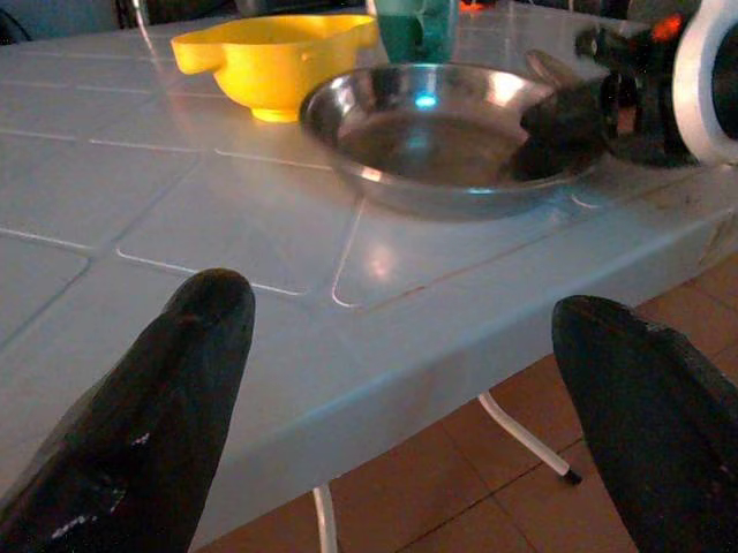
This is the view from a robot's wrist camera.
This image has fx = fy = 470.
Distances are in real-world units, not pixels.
[request] Next, the distance between pixel (565, 69) and pixel (180, 90).
[reply] I get 32.1 centimeters.
[request] Next, the distance between pixel (444, 351) and pixel (191, 55).
[reply] I get 25.1 centimeters.
[request] Next, the distance between pixel (322, 66) and pixel (373, 89).
[reply] I get 3.6 centimeters.
[request] Who's closer to the camera, pixel (498, 194) or pixel (444, 351)?
[reply] Closer: pixel (444, 351)
[request] What depth does the camera see pixel (322, 66) at?
[reply] 30.2 centimeters or so.
[request] When you look at this photo, can you tell me which of the two, pixel (565, 69) or pixel (373, 89), is positioned farther away from the camera that took it?
[reply] Pixel (565, 69) is the more distant one.
